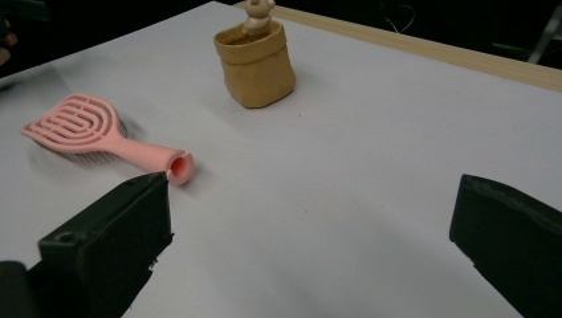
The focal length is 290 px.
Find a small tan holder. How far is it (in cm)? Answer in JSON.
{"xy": [260, 78], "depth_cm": 31.0}
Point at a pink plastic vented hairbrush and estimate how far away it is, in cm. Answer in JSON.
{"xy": [78, 130], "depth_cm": 29.6}
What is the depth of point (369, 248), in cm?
20.2
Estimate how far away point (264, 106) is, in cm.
33.9
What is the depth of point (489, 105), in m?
0.296
